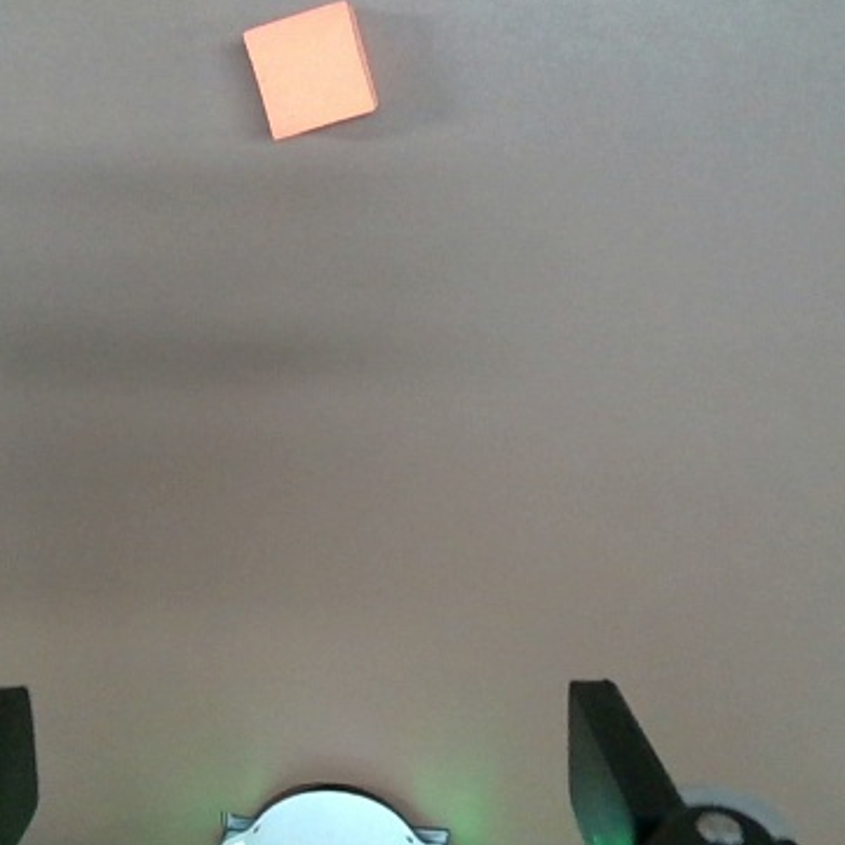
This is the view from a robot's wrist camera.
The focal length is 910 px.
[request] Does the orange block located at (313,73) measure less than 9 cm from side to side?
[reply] yep
